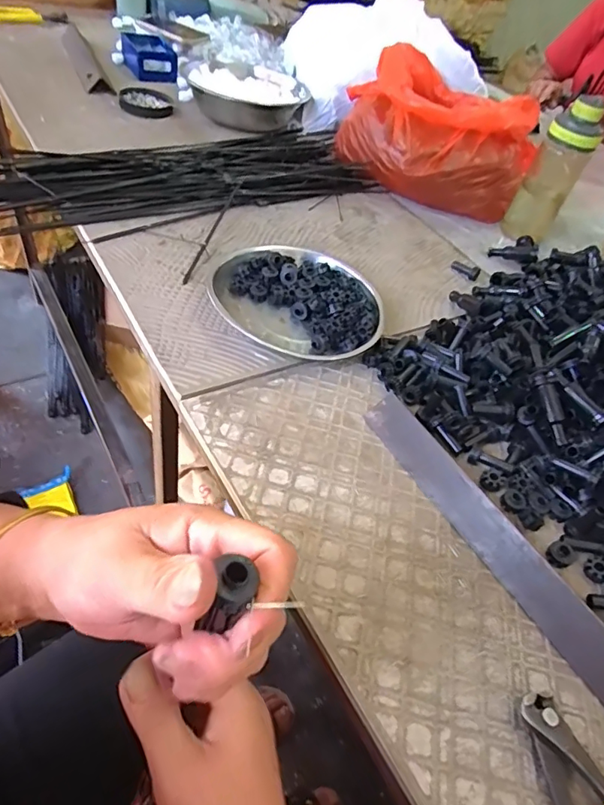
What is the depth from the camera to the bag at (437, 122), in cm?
81.5
